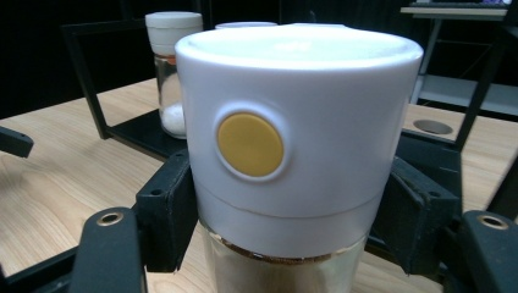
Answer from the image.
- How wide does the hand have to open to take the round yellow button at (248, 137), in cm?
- Roughly 1.2 centimeters.
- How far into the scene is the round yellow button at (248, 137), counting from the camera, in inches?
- Maybe 1.8 inches.
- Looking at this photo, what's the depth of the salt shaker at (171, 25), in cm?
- 25.4 centimeters, roughly.
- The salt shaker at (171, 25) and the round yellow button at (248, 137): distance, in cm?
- Estimated: 25.3 centimeters.
